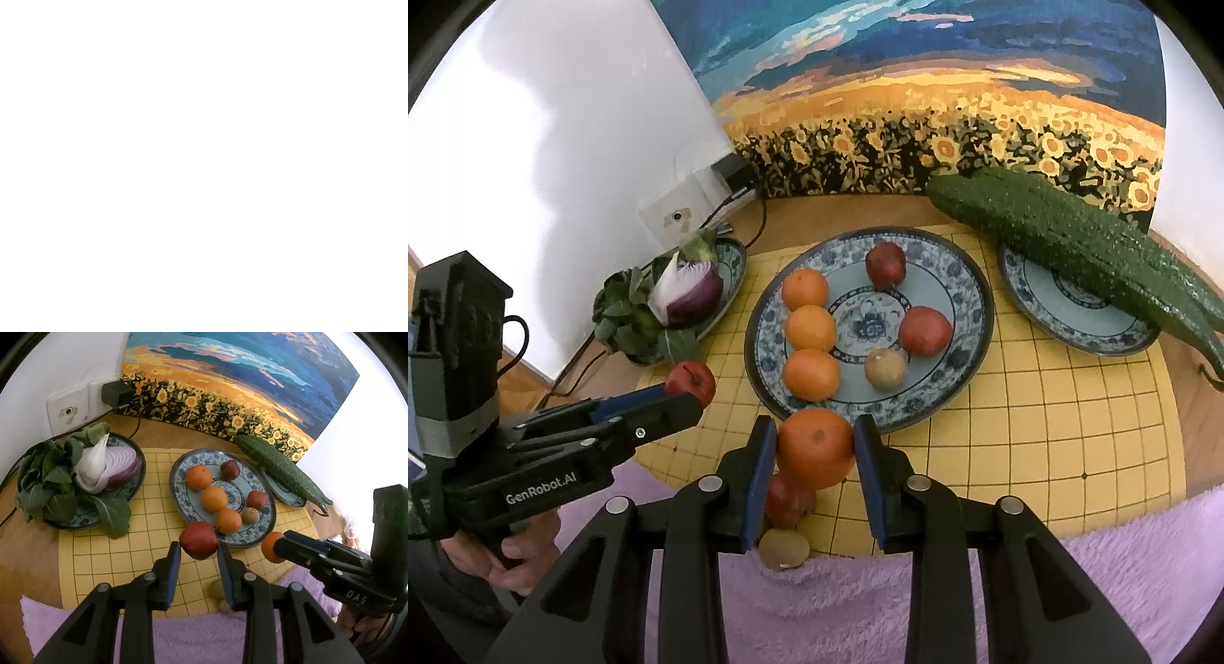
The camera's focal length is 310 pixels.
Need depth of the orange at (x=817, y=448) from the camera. 115 mm
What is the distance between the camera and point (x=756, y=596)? 133 mm
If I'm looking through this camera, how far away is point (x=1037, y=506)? 116 mm
